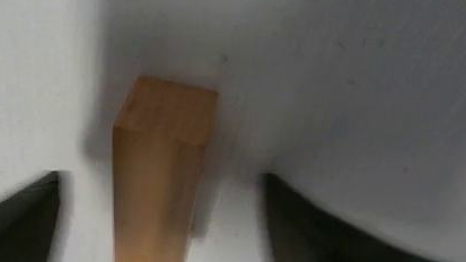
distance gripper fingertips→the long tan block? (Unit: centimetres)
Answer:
1.9 centimetres
